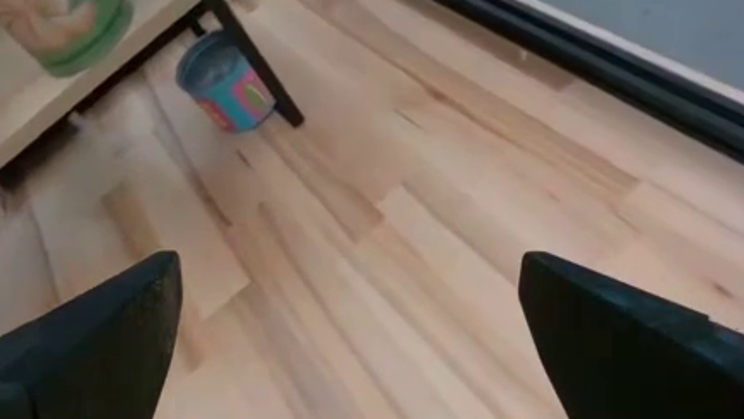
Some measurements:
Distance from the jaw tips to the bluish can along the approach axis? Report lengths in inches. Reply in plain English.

I'd say 13.0 in.

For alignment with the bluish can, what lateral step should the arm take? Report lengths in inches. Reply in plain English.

Probably 3.1 in left.

